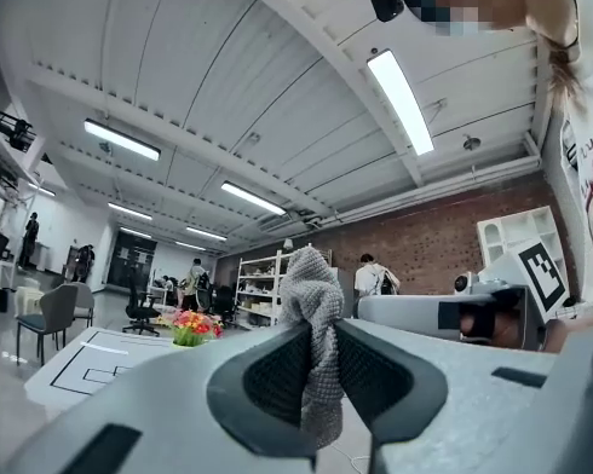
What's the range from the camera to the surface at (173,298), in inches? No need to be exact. 212
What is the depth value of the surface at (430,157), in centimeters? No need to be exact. 207
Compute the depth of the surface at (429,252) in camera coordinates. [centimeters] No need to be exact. 240
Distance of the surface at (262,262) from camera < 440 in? yes
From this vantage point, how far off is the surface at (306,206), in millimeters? 3578
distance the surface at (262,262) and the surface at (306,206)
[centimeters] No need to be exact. 220
